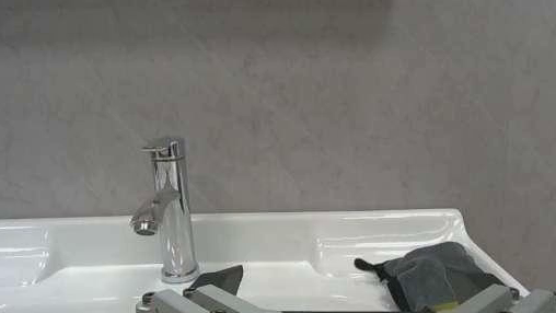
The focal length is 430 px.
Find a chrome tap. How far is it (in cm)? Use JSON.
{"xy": [174, 238], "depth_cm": 55.3}
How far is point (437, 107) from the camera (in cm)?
62.6
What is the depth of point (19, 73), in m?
0.578
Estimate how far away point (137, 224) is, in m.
0.444
